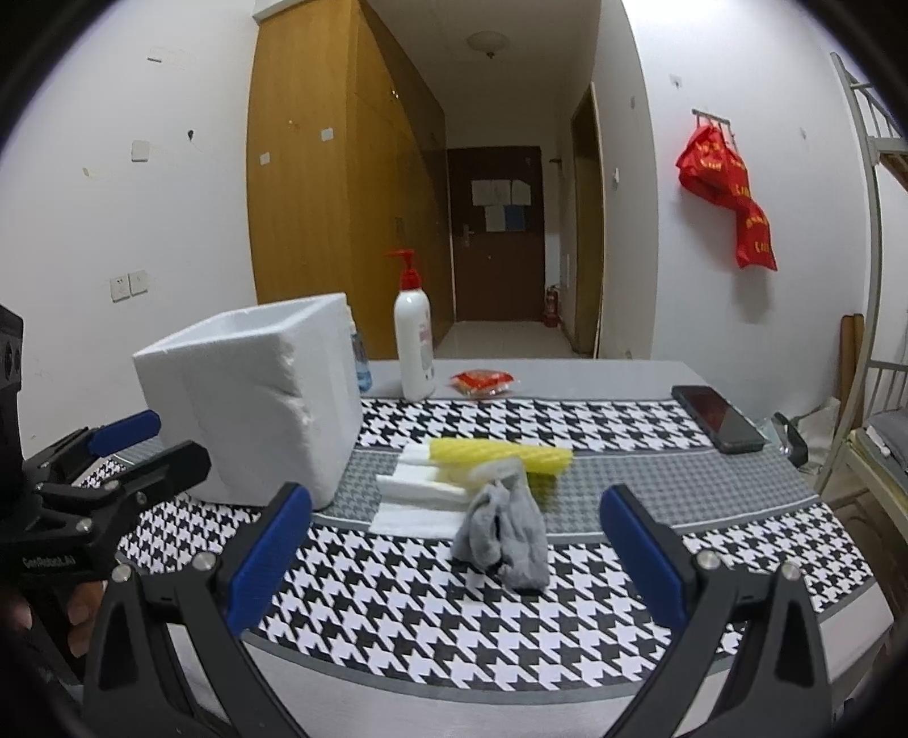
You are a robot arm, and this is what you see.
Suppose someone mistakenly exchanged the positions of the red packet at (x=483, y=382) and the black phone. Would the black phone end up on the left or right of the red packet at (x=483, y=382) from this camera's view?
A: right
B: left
B

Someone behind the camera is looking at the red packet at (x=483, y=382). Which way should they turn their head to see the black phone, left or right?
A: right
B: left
A

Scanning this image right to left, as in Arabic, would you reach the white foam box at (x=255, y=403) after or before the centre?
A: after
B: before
A

